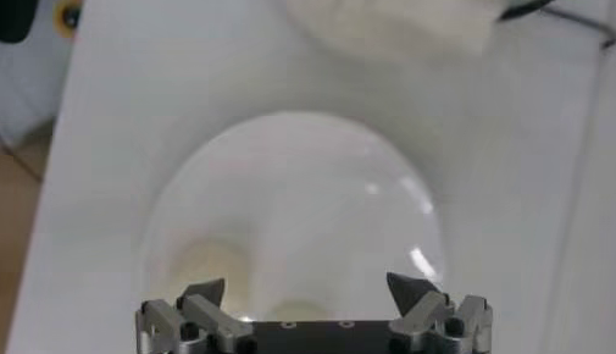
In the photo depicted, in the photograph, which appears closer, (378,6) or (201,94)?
(378,6)

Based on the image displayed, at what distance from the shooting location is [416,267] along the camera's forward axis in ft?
1.44

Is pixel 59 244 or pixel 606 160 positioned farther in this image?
pixel 606 160

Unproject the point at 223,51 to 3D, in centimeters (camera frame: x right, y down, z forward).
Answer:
(-8.4, -12.4, 40.0)

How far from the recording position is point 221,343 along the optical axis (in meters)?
0.15

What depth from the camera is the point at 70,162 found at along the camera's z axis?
36.1cm

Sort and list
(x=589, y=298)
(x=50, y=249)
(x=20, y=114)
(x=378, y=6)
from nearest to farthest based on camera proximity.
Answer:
1. (x=378, y=6)
2. (x=50, y=249)
3. (x=589, y=298)
4. (x=20, y=114)

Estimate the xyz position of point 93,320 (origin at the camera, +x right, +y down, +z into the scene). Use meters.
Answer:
(-0.204, 0.136, 0.365)

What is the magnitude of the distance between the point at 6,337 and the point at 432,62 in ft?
3.92

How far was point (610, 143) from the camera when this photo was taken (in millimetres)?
495

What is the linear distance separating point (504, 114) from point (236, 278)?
1.189 ft

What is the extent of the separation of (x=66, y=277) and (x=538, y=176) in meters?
0.53

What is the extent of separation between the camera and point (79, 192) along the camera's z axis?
1.192ft

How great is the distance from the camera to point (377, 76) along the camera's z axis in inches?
17.50

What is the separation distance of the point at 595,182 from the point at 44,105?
977mm

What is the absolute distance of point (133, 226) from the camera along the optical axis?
376 millimetres

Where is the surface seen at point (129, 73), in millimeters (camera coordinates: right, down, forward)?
(-169, -98, 376)

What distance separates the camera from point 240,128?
376 mm

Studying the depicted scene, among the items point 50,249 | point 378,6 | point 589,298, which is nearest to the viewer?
point 378,6

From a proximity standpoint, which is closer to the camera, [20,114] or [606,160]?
[606,160]

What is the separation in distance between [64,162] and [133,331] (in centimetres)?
17.2

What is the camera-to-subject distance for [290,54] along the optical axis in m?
0.42

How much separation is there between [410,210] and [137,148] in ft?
0.94
